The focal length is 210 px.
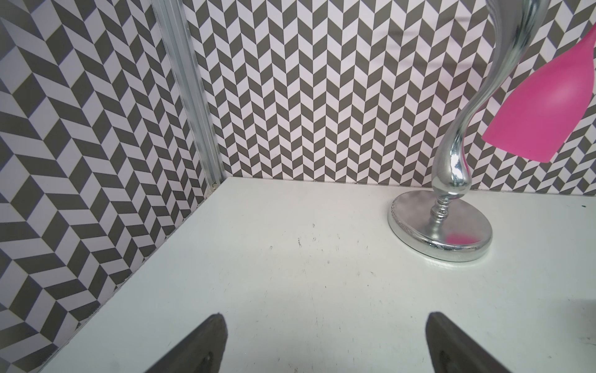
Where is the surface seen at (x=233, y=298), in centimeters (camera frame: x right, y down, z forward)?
(-9.1, 11.2, 24.4)

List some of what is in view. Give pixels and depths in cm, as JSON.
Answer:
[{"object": "metal stand", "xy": [440, 232], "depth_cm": 30.0}]

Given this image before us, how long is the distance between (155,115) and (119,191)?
136mm

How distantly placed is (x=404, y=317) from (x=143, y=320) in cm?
28.5

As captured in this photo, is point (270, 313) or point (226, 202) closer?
point (270, 313)

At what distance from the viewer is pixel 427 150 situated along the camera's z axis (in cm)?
43.8

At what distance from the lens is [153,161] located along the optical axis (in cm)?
36.2

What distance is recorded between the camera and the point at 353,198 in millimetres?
421

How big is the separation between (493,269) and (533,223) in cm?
17.0

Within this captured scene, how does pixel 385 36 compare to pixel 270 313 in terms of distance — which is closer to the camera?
pixel 270 313

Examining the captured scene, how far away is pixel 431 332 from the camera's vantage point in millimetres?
88

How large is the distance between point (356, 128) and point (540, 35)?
31.0 centimetres

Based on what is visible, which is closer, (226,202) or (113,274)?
(113,274)

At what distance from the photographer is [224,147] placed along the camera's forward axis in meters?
0.492

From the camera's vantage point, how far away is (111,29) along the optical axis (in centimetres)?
28.7

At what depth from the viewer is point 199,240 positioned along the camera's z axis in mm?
326

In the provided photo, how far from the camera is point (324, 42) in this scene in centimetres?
37.0

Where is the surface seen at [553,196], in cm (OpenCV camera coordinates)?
(51.0, 0.0, 43.7)
